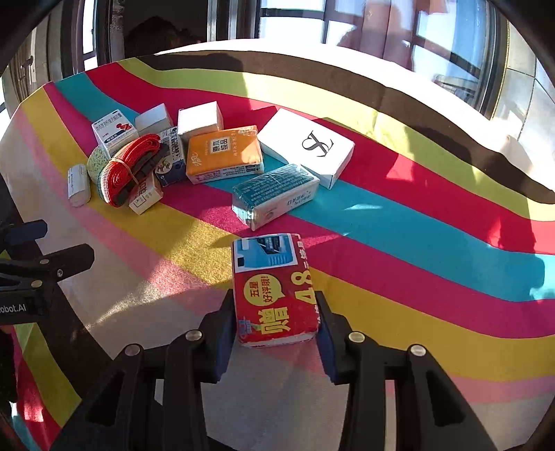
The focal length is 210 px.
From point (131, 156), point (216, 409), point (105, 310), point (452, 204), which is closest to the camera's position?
point (216, 409)

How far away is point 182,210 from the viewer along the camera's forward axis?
0.170m

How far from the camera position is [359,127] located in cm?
20.2

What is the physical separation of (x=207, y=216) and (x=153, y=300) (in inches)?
3.15

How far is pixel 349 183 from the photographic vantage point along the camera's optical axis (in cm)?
19.5

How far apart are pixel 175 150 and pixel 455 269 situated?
0.964ft

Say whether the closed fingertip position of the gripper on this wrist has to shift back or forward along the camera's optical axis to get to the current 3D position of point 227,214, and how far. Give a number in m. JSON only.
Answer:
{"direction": "forward", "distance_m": 0.041}

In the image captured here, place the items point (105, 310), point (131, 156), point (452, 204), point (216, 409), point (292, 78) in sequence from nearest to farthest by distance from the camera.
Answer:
1. point (216, 409)
2. point (105, 310)
3. point (131, 156)
4. point (452, 204)
5. point (292, 78)

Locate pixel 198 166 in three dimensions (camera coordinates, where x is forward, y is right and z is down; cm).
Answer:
(17.6, -6.9, -6.4)

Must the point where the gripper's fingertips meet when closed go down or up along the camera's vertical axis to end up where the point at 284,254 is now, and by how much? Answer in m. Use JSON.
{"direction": "up", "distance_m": 0.028}

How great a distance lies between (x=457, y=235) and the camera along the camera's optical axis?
160 millimetres

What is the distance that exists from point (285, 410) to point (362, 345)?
57mm

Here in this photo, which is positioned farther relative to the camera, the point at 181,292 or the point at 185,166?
the point at 185,166

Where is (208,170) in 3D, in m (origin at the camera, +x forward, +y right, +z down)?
(0.177, -0.059, -0.060)

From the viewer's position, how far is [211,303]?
120 millimetres

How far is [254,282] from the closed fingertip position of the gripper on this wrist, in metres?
0.037

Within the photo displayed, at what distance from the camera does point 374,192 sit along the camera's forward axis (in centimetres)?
19.0

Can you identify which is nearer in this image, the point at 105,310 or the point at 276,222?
the point at 105,310

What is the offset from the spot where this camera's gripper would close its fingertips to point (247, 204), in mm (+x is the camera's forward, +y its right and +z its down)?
(14, -20, -59)

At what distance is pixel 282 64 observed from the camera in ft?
0.667

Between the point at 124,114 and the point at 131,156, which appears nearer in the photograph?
the point at 131,156

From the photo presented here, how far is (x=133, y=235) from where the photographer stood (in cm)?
14.9

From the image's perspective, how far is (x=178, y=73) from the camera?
9.14 inches

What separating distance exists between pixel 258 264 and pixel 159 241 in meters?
0.093

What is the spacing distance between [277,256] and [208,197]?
108 millimetres

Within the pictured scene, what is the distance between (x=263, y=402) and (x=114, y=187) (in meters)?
0.186

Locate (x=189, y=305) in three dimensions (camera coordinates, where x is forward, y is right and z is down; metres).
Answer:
(0.117, -0.052, 0.041)
